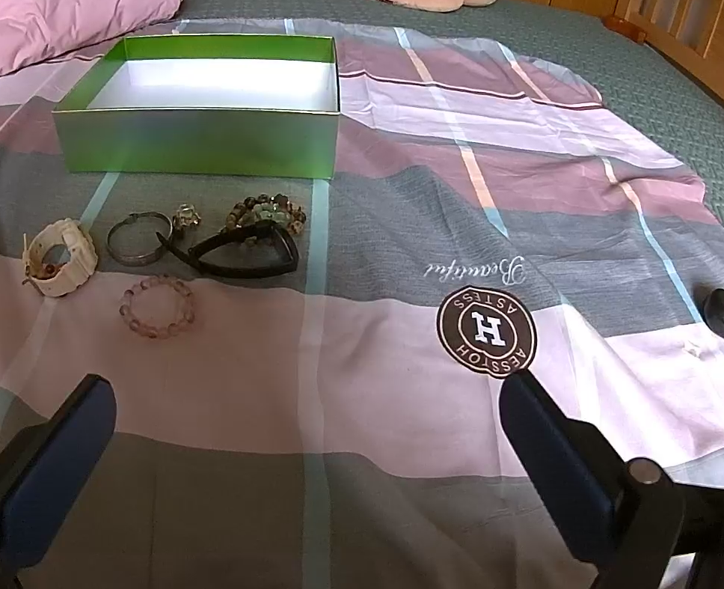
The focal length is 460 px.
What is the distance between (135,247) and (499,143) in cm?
42.2

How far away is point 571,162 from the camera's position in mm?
510

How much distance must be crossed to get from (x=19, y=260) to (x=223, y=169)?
20.4 centimetres

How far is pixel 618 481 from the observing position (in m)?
0.070

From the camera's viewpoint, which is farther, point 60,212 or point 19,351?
point 60,212

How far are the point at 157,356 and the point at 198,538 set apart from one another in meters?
0.124

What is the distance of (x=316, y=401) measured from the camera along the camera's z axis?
282 millimetres

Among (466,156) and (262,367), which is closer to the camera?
(262,367)

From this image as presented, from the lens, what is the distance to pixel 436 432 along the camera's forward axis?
0.919 feet

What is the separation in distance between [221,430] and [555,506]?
217 millimetres

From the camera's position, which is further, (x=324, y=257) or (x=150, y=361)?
(x=324, y=257)

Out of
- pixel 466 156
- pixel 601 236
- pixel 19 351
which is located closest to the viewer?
pixel 19 351

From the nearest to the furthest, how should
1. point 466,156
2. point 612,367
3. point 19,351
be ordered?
point 19,351 < point 612,367 < point 466,156

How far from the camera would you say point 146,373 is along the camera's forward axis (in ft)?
0.890

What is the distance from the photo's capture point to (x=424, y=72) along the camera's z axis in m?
0.633

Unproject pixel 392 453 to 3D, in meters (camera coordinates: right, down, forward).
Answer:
(0.020, 0.096, 0.267)

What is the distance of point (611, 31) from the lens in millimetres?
1172

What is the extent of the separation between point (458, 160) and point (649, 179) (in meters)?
0.282

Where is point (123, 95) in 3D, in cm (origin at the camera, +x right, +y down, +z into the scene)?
(-29.4, -24.4, 47.8)

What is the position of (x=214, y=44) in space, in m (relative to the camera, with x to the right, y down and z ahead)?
(-0.175, -0.301, 0.478)

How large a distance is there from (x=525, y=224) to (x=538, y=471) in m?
0.369

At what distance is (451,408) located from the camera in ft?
0.958

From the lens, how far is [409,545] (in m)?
0.225
